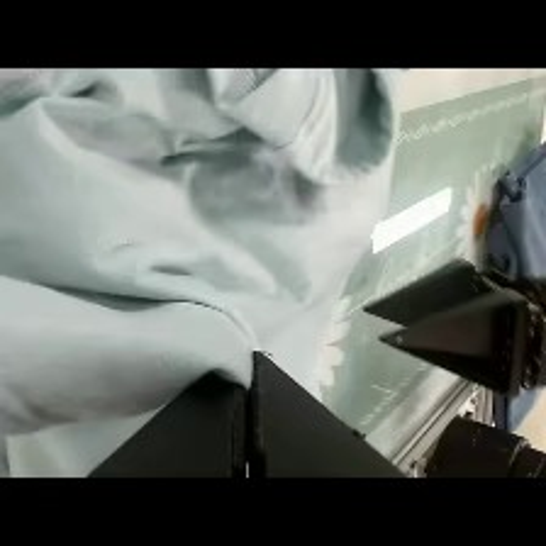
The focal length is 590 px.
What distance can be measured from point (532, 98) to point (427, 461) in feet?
1.372

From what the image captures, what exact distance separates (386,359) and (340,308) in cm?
11.1

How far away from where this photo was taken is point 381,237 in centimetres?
45.0

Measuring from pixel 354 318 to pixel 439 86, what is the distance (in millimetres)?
201

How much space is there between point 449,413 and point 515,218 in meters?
0.222

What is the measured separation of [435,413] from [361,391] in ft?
0.638

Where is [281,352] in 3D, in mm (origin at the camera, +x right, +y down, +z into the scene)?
(17, 44, 370)

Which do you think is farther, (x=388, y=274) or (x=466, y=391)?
(x=466, y=391)

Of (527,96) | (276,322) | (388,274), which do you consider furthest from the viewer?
(527,96)

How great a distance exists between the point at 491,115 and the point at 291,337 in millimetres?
348

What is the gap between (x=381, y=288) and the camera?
0.470 meters

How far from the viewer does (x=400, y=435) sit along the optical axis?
0.575 metres

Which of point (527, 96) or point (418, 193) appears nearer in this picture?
point (418, 193)

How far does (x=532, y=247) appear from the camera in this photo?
0.619m

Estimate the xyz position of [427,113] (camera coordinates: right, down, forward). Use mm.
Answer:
(138, -135, 465)

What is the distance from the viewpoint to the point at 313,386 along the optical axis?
0.415 meters

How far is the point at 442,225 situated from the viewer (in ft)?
1.766

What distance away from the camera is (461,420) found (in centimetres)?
63.3

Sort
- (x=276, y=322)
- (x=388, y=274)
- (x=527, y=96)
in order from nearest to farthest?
(x=276, y=322), (x=388, y=274), (x=527, y=96)

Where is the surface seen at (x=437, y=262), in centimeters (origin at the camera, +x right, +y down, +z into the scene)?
(17.2, -1.9, 55.0)

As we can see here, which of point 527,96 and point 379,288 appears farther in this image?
point 527,96

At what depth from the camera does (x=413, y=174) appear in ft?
1.537

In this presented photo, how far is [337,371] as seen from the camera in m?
0.444
